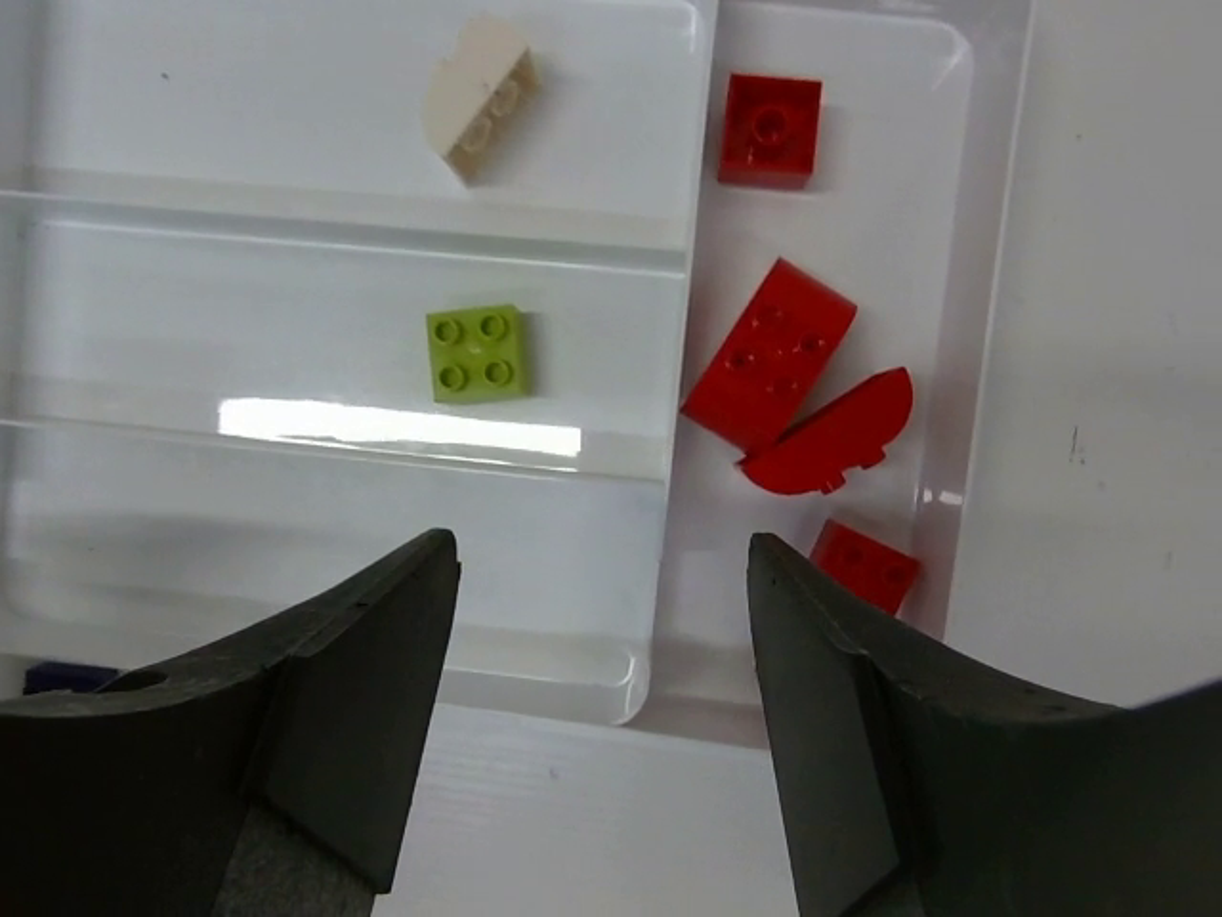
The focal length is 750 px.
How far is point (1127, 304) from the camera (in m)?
0.27
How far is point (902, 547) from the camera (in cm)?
27.6
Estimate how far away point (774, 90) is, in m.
0.26
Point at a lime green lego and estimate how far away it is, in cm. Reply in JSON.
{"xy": [478, 344], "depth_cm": 26.2}
